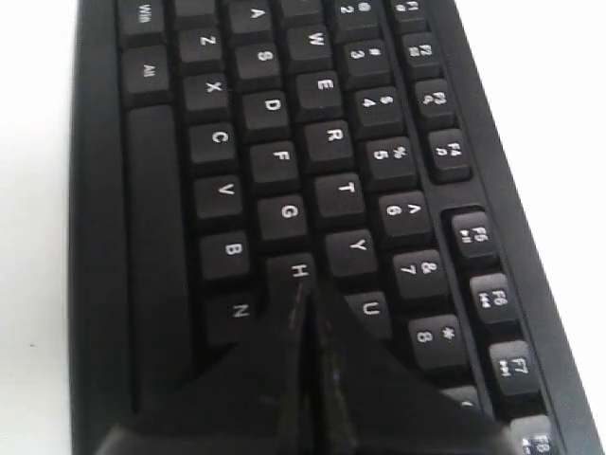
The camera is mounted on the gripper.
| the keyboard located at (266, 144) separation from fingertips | 65 mm |
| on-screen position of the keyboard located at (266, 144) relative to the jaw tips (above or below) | above |
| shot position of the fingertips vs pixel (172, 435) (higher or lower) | higher |
